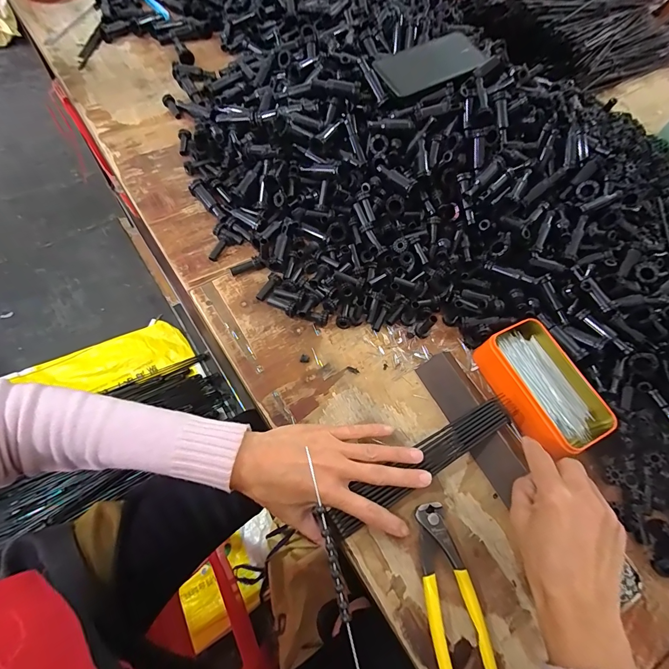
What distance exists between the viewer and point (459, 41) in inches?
21.00

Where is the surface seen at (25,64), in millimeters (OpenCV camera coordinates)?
(-1322, -1155, 1568)

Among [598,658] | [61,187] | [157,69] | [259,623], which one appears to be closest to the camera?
[598,658]

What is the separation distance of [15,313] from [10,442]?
43.29 inches

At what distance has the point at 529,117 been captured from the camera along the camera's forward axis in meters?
0.486

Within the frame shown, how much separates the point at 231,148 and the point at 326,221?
0.176 meters

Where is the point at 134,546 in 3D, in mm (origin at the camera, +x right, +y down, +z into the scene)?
(-218, 231, 400)

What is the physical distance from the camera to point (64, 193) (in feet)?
4.340

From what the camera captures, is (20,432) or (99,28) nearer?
(20,432)

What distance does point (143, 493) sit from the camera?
0.413 metres

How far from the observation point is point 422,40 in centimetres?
52.5

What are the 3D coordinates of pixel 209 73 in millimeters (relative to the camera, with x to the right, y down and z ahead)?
(-202, -424, 595)

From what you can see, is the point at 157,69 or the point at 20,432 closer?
the point at 20,432

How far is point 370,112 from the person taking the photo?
50.3cm

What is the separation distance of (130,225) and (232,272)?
3.684 ft

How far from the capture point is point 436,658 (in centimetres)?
31.5

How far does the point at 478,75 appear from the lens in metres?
0.500

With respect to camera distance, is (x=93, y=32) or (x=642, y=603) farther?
(x=93, y=32)

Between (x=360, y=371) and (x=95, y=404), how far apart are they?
0.266 m

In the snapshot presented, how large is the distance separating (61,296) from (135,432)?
3.627ft

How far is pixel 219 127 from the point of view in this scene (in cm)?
52.7

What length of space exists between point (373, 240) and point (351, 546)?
0.343 m

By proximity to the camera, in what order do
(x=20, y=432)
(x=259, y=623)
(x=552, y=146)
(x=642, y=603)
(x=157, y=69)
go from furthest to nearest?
(x=259, y=623), (x=157, y=69), (x=552, y=146), (x=642, y=603), (x=20, y=432)
